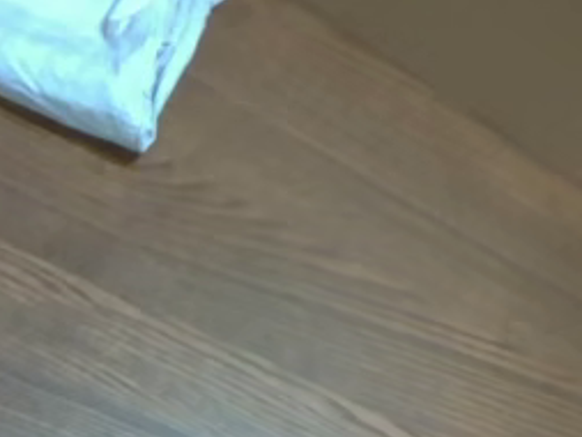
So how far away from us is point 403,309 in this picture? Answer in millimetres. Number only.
613

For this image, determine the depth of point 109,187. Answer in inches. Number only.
22.3

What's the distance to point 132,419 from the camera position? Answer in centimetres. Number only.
48.4

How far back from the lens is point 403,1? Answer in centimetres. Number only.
71.5

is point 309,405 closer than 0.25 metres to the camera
No

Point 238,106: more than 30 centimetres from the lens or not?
Yes

